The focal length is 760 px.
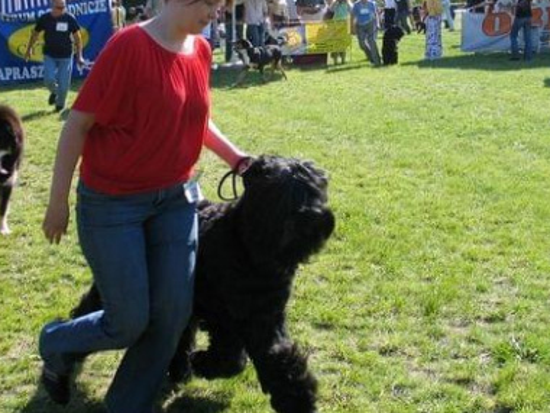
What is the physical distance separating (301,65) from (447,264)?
13.5 meters

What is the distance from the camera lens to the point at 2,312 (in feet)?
16.2

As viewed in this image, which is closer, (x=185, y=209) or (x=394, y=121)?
(x=185, y=209)

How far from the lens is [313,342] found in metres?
4.37

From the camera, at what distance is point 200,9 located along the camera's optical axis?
2935 mm

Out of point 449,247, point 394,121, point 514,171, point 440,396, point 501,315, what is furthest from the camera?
point 394,121

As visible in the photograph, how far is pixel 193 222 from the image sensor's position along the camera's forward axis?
3325mm

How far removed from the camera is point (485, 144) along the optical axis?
903 centimetres

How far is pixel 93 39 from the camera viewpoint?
1771 centimetres

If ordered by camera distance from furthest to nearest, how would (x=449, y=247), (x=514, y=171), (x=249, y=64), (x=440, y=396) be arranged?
(x=249, y=64), (x=514, y=171), (x=449, y=247), (x=440, y=396)

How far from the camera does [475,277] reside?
17.1 feet

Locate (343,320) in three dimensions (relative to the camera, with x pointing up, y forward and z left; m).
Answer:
(-0.68, 4.61, -0.41)

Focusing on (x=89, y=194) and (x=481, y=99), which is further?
(x=481, y=99)

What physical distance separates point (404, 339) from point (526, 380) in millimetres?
706

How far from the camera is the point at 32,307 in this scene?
5.00m

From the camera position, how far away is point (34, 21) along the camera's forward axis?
17.4 meters

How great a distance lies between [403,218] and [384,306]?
179cm

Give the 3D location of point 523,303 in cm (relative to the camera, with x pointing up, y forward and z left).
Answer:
(-59, 477, -151)

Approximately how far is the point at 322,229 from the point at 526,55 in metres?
16.0

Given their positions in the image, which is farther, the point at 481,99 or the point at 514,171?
the point at 481,99

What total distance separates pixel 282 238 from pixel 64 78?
10.2 m

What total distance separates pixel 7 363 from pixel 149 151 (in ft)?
6.24

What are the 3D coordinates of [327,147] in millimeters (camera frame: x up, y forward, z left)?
(728, 9355, -646)
